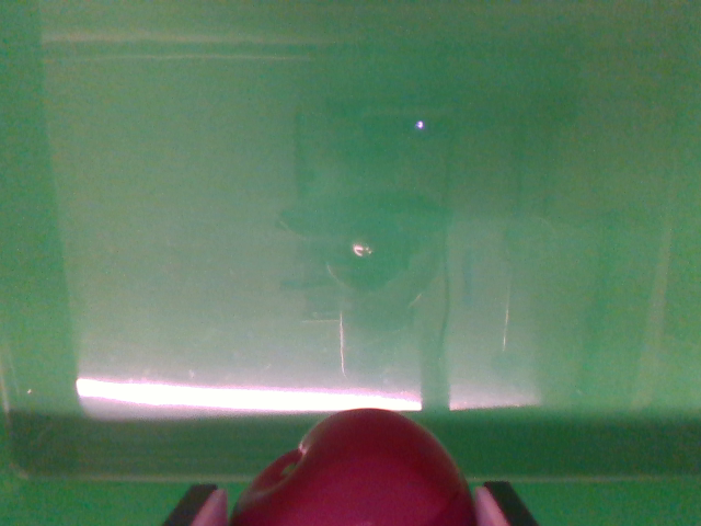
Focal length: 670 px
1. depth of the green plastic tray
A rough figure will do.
roughly 30 centimeters
